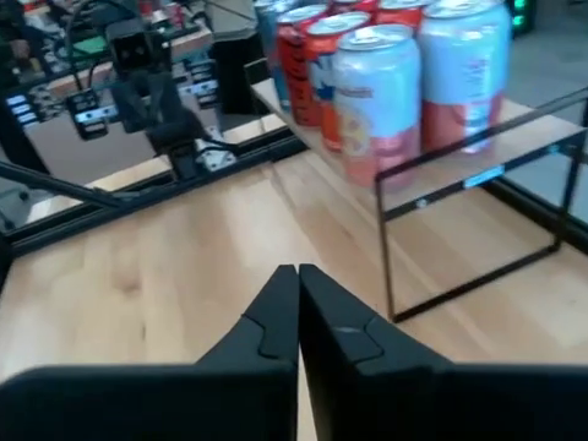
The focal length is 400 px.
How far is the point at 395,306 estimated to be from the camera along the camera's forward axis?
435mm

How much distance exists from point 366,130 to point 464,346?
22.5 centimetres

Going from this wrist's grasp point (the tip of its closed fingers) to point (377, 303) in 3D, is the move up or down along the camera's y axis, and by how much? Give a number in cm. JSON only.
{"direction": "down", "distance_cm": 7.1}

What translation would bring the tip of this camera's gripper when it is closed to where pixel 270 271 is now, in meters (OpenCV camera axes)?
(-0.033, 0.047, 0.405)

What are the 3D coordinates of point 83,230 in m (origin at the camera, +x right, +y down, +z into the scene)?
(-0.376, 0.019, 0.684)

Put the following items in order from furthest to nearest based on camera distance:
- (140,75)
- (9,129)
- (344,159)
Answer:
(9,129), (140,75), (344,159)

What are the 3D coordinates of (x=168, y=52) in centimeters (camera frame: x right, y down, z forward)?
(-15.0, -20.1, 46.3)

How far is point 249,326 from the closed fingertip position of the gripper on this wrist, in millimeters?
40

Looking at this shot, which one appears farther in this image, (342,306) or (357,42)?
(357,42)

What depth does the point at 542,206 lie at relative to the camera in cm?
48.4

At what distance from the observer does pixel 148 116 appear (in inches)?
17.42

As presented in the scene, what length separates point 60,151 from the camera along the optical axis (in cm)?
185.5

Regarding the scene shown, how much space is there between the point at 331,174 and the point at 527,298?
1.108 ft

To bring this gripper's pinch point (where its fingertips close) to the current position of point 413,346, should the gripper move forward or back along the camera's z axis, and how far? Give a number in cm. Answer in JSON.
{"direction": "back", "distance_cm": 4.3}

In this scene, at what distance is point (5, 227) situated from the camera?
0.682 metres

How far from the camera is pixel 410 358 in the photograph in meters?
0.062

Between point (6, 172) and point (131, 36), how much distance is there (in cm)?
33.4

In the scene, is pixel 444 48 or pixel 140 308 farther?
pixel 140 308

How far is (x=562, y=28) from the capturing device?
3151 mm

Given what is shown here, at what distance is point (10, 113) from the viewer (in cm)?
181.8

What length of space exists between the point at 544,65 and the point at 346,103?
3.054 metres

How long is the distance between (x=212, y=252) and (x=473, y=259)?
1.094 feet

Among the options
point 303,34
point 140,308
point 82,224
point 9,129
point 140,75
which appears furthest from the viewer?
point 9,129

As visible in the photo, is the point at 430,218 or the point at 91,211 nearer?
the point at 430,218

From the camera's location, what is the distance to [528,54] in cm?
291.6

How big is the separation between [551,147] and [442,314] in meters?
0.182

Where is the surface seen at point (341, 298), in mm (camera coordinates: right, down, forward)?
(10, 16, 85)
